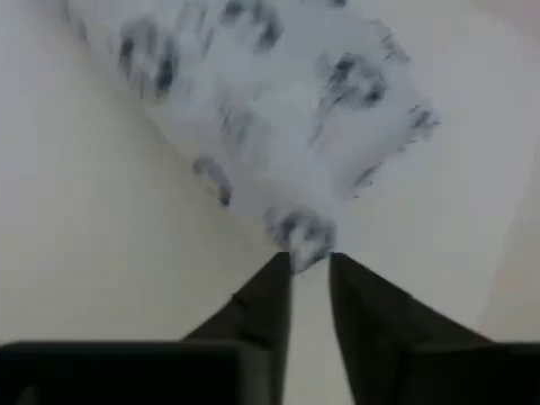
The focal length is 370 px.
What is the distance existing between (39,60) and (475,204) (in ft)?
0.751

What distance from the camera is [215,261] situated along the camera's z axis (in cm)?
17.0

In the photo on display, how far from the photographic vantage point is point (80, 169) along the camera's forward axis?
159mm

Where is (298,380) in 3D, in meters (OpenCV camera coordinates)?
(0.015, 0.092, 0.186)

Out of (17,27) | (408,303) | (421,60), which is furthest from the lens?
(421,60)

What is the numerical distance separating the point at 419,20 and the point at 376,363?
0.625 feet

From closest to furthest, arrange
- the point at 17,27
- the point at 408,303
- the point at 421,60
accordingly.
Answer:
the point at 408,303
the point at 17,27
the point at 421,60

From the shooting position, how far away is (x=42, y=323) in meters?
0.157

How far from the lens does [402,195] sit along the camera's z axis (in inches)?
7.76

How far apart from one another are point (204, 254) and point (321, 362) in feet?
0.277

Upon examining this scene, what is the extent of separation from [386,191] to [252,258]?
8.1 cm

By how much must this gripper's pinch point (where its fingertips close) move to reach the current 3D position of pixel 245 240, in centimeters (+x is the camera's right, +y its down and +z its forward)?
(-2.3, -0.1, 6.6)

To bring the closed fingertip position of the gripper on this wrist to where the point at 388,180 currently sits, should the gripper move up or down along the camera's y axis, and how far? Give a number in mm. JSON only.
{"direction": "up", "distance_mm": 31}

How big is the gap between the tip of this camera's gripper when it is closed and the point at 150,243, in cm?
8.6

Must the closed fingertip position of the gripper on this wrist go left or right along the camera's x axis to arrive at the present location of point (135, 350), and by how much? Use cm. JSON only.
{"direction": "left", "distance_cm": 2.4}

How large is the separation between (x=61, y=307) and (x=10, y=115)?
8.6 centimetres

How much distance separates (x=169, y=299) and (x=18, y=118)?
0.102 meters

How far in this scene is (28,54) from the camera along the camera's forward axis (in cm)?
15.6

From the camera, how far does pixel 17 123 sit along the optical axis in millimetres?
156

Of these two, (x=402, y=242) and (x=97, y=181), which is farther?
(x=402, y=242)

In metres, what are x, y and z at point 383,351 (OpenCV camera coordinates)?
(0.020, 0.026, 0.063)

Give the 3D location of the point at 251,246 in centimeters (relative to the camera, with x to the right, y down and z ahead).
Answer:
(-0.9, 2.1, 17.5)

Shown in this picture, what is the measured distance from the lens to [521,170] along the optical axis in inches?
8.18

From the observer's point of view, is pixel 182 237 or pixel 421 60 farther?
pixel 421 60

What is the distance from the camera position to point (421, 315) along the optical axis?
6.5 centimetres

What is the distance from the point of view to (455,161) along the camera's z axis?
0.201 meters

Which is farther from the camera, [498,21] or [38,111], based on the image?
[498,21]
